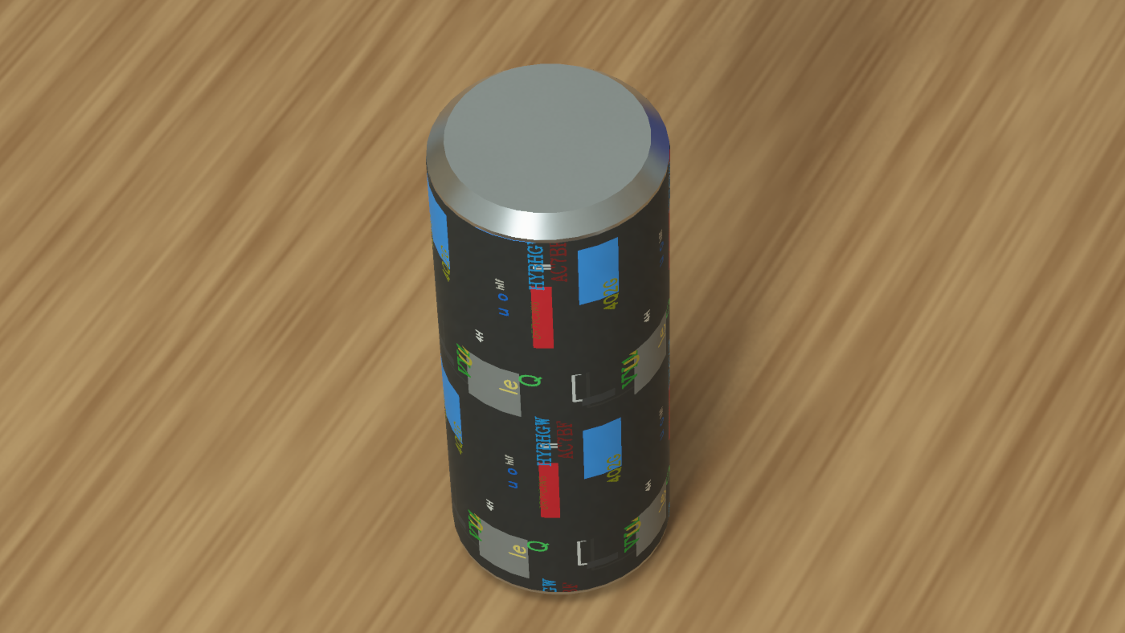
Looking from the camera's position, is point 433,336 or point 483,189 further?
point 433,336

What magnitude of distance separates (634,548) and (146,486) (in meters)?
0.125

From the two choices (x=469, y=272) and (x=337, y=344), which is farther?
(x=337, y=344)

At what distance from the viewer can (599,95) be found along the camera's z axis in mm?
760

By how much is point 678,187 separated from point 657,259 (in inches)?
6.42

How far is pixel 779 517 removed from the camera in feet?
2.793

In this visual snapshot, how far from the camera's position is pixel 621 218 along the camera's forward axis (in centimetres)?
74.1

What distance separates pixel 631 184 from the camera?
74.3 cm

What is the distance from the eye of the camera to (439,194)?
0.747 meters

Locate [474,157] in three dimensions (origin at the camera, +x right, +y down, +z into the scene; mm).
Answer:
(-19, -34, 748)

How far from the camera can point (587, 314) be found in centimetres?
75.7

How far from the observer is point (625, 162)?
29.38 inches

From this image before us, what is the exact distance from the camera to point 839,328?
0.891 m

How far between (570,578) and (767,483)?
61 millimetres

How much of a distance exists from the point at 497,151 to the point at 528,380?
56mm

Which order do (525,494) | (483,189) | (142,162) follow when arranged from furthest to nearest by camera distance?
(142,162)
(525,494)
(483,189)

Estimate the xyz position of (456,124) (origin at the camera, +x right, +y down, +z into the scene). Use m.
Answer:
(-0.023, -0.042, 0.755)
